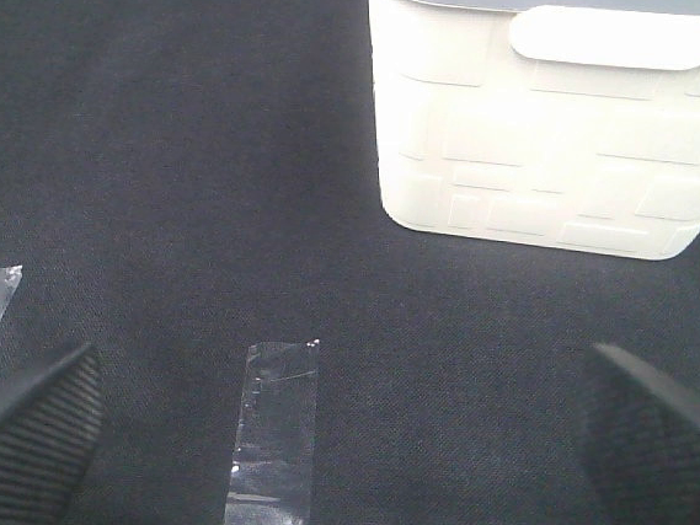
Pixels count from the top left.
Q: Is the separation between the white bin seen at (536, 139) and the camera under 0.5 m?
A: Yes.
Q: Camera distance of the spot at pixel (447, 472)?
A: The range from the camera to the spot at pixel (447, 472) is 34.5 cm.
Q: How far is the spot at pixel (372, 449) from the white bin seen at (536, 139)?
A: The white bin seen at (536, 139) lies at a distance from the spot at pixel (372, 449) of about 19.3 cm.
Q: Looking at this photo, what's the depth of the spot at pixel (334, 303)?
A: From the lens, the spot at pixel (334, 303) is about 40.8 cm away.
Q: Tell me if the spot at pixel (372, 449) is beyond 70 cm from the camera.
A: No.
